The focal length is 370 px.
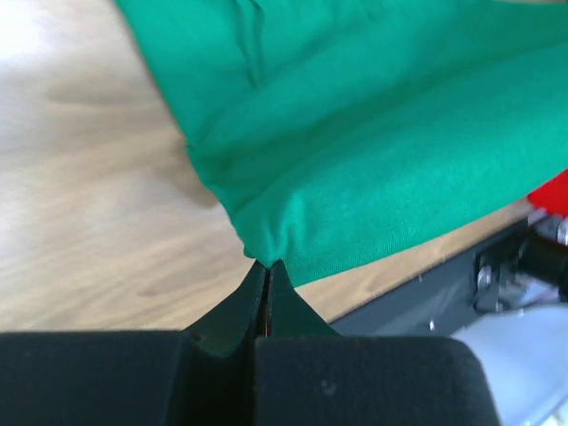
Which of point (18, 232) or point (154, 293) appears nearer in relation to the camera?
point (18, 232)

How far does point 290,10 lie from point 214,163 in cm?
11.3

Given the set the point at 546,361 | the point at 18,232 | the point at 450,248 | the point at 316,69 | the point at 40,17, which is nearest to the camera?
the point at 40,17

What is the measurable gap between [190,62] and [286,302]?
0.182 meters

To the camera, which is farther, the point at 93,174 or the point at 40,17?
the point at 93,174

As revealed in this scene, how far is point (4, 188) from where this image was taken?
202 millimetres

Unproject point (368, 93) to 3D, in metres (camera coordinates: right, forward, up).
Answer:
(0.060, 0.264, 0.085)

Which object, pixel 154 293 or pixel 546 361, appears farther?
pixel 546 361

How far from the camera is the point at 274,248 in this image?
140 millimetres

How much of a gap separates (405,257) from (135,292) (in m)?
0.271

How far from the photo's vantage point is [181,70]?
22.4 cm

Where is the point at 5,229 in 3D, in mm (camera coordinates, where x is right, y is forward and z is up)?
(-158, 208, -9)

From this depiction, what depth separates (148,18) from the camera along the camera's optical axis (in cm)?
20.7

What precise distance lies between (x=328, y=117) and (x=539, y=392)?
2.641ft

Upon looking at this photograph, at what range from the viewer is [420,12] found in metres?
0.273

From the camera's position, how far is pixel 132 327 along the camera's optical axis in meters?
0.264

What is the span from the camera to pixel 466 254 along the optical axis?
0.448 meters

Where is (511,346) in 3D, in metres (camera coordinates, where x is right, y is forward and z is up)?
(0.375, 0.600, -0.219)

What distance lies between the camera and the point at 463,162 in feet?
0.509

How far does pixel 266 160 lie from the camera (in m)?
0.237

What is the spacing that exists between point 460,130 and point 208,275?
20.0 centimetres

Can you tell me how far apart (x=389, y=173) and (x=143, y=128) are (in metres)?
0.155

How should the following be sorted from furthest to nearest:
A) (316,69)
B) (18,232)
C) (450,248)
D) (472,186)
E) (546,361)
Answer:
(546,361) > (450,248) > (316,69) > (18,232) > (472,186)
